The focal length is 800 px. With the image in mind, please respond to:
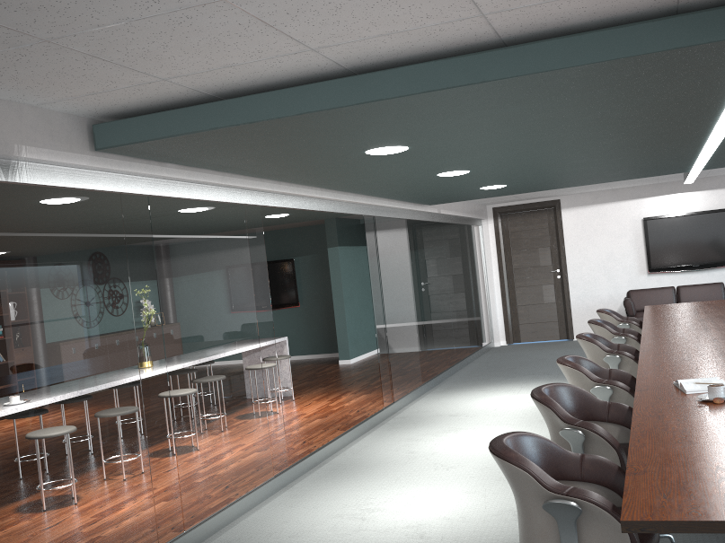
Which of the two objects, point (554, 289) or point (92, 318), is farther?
point (554, 289)

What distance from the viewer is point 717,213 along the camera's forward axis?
435 inches

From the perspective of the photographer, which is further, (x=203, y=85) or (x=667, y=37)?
(x=203, y=85)

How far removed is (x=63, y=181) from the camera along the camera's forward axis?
3.60 metres

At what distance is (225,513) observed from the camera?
15.0ft

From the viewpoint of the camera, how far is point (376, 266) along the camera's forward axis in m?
7.52

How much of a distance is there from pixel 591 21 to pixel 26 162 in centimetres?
235

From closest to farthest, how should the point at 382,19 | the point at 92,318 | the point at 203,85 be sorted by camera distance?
1. the point at 382,19
2. the point at 203,85
3. the point at 92,318

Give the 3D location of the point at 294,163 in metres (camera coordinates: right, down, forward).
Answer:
(-0.40, -0.63, 4.68)

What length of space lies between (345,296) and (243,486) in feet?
24.1

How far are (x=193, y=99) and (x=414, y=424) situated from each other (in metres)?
4.13

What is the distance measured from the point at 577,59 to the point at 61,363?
247cm

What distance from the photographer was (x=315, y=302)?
13359 millimetres

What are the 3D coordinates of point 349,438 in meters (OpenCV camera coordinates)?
(-0.10, 1.34, 6.40)

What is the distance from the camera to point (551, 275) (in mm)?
12052

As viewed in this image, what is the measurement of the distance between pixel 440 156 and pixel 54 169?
7.73 ft

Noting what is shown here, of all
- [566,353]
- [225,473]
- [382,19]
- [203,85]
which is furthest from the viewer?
[566,353]

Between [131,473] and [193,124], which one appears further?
[131,473]

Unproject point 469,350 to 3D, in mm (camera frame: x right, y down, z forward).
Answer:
(1442, 1066, 10679)

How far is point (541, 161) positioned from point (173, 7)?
389cm

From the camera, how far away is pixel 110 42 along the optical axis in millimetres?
2641

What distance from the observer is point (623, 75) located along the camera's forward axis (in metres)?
3.15

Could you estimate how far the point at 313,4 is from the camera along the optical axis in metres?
2.46
